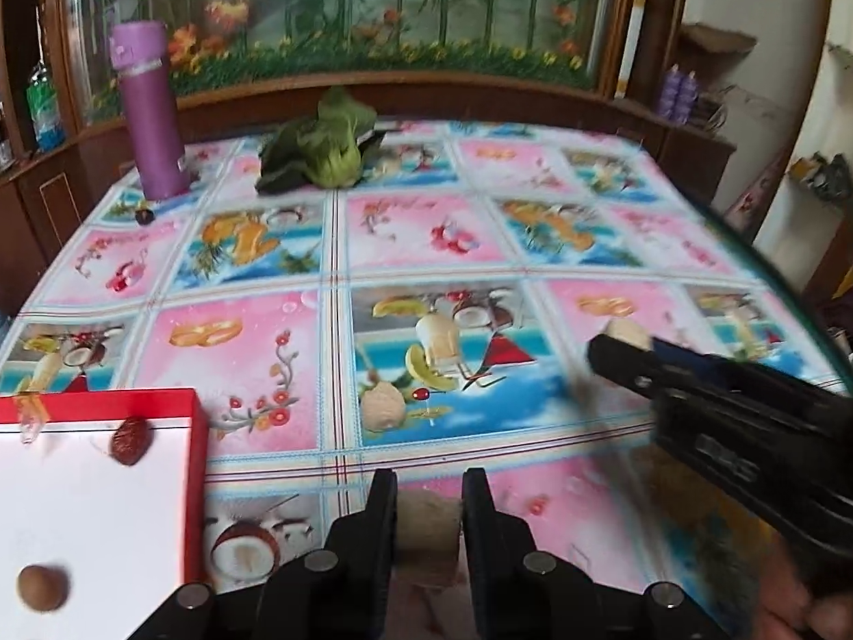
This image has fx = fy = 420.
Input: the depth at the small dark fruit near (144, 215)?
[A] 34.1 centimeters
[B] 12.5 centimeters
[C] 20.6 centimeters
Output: A
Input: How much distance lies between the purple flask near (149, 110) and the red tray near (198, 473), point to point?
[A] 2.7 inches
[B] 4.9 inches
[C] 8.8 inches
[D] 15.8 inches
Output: D
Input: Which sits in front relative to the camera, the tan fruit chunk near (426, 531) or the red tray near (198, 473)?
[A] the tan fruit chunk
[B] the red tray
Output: A
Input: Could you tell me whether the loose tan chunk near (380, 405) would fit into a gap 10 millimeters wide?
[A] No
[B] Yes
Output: A
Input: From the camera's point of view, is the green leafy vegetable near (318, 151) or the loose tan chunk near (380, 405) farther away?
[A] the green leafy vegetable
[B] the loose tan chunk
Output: A
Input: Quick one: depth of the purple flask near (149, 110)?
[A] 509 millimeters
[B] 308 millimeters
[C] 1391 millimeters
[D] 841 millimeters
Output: B
